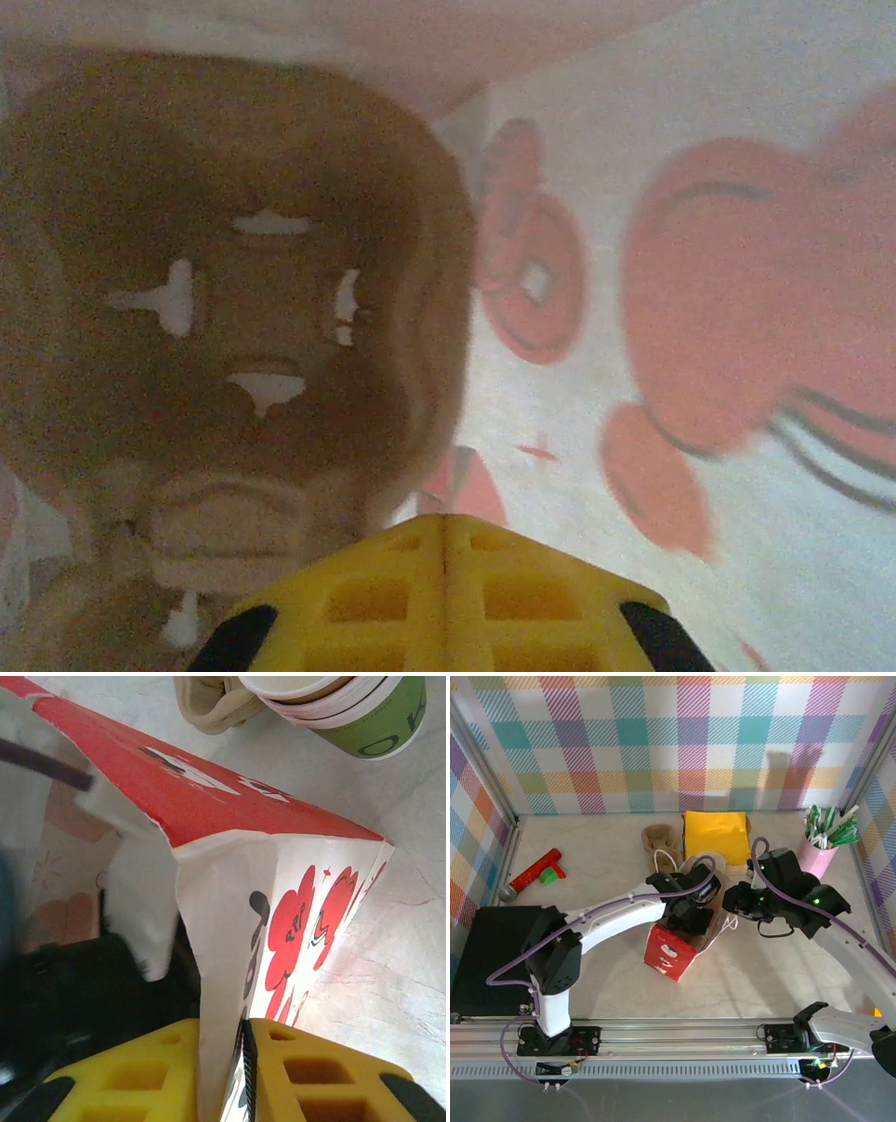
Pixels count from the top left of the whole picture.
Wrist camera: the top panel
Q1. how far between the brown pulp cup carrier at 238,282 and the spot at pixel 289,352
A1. About 2.3 cm apart.

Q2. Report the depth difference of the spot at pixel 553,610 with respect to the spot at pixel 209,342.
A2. -7.7 cm, approximately.

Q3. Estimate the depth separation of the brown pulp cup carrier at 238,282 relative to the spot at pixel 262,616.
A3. About 8.6 cm.

